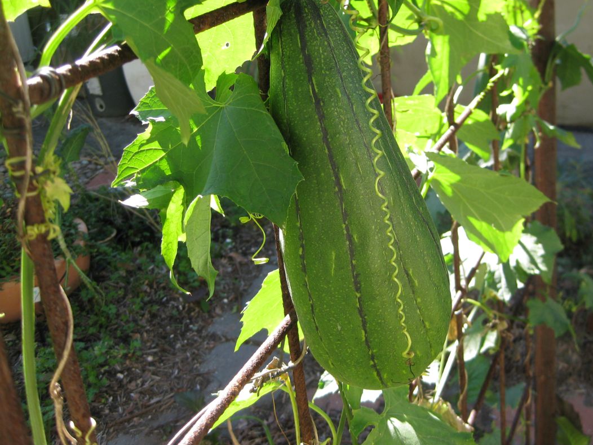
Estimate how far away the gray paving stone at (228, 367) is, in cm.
164.8
